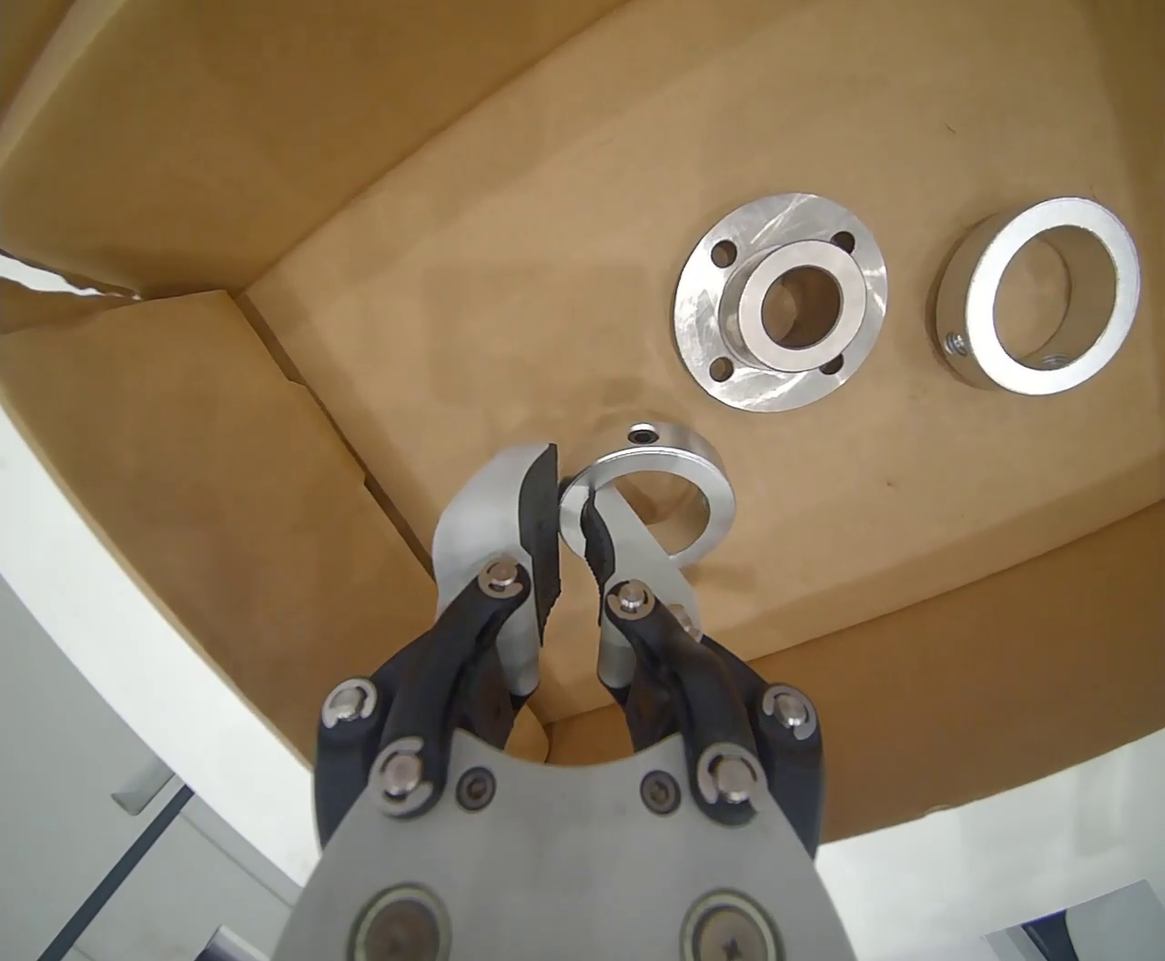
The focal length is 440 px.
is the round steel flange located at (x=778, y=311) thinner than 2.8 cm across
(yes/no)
no
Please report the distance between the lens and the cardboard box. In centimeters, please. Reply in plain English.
The camera sees the cardboard box at a depth of 12.3 cm.
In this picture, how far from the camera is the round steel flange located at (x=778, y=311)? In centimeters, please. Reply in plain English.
The round steel flange located at (x=778, y=311) lies at roughly 12.1 cm from the camera.
